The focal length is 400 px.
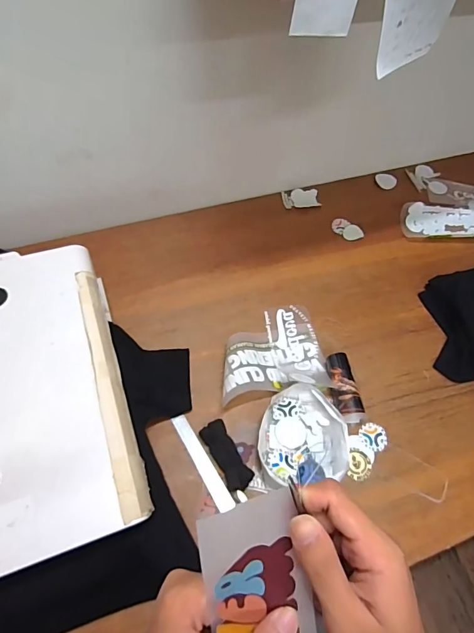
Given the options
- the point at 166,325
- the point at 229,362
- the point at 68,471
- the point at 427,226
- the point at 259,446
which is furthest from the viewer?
the point at 427,226

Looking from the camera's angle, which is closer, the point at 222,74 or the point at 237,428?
the point at 237,428

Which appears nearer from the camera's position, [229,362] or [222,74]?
[229,362]

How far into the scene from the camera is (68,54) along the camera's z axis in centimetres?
76.3

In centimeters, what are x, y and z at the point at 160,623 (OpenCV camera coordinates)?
(-4.4, 17.4, 22.5)

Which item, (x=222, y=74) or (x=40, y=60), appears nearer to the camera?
(x=40, y=60)

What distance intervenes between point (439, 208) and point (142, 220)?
833 millimetres

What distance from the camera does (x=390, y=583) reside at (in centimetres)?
21.1

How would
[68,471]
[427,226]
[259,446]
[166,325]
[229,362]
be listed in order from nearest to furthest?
[68,471] < [259,446] < [229,362] < [166,325] < [427,226]

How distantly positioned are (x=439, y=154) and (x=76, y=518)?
4.415ft

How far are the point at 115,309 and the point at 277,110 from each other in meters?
0.635

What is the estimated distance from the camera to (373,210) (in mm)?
1117

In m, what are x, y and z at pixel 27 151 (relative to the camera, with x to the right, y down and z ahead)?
(-0.433, -0.340, 0.820)

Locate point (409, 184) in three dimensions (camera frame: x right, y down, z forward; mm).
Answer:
(513, -392, 1178)

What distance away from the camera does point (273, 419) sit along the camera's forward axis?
30.56 inches

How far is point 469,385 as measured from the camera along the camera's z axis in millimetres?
858

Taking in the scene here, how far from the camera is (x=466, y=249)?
1.047m

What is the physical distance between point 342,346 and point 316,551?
0.709 meters

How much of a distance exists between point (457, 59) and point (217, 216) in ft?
2.656

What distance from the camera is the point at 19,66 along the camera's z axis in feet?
2.373

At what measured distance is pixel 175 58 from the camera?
851 mm

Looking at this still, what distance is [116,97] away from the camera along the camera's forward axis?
2.773 ft

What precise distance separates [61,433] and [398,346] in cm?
70.3
